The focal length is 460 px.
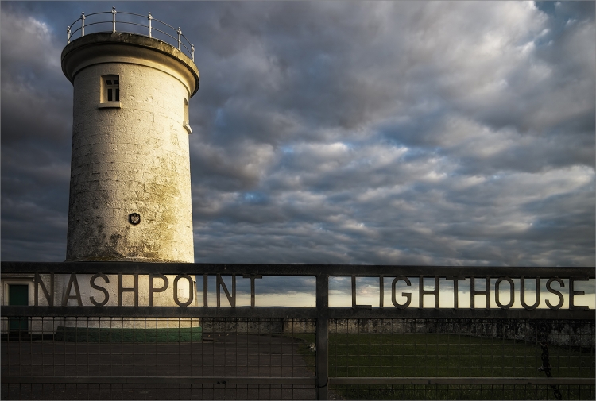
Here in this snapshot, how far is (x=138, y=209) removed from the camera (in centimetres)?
1792

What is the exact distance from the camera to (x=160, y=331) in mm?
17875

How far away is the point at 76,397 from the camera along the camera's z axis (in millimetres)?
8773

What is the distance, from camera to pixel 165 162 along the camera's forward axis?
18.8m

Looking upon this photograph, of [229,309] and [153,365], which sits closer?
[229,309]

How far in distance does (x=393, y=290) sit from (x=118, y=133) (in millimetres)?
14639

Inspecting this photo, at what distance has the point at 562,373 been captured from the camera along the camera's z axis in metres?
12.2

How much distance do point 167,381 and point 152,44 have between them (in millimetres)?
15035

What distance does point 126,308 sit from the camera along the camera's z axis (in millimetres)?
7059

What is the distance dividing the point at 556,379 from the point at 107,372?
9.38 m

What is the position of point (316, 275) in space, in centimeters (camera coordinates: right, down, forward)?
(28, 114, 696)

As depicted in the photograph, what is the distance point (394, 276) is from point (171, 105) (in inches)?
590

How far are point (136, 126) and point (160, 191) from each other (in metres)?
2.78

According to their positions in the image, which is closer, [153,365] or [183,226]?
[153,365]

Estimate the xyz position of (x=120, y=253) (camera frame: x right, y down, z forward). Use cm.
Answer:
(-681, 204, 1755)

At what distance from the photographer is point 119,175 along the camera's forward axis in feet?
59.1

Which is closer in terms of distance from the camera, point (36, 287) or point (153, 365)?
point (36, 287)

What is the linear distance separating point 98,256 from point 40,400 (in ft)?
33.1

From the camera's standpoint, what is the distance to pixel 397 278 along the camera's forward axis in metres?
7.13

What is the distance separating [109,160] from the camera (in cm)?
1809

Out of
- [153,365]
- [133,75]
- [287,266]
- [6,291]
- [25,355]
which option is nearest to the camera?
[287,266]

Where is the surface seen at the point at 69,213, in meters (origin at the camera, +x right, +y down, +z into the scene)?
(-9.49, 0.53, 19.00)

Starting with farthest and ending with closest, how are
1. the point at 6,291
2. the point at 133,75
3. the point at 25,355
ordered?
the point at 6,291 > the point at 133,75 > the point at 25,355
